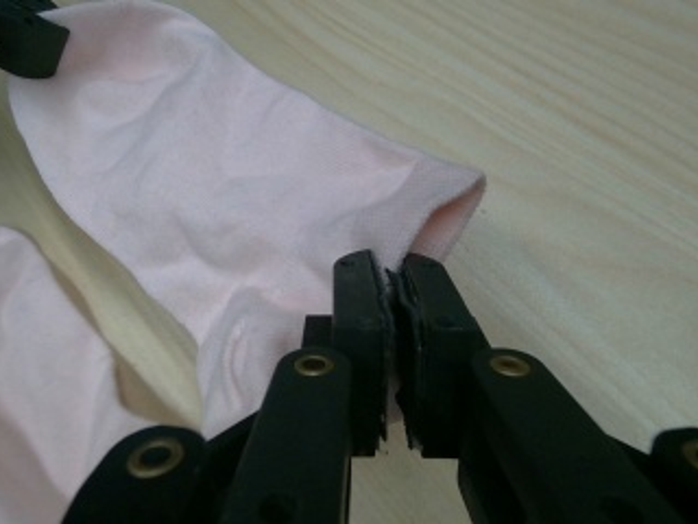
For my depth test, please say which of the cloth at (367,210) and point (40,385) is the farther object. point (40,385)
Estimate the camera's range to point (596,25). 7.4 inches or so.
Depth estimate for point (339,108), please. Point (339,108) sits about 7.4 inches away.
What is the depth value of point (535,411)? Roughly 2.4 inches from the viewpoint.
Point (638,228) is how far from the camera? 6.1 inches, roughly.
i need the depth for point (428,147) Around 6.9 inches.
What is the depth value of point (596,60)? About 7.1 inches.
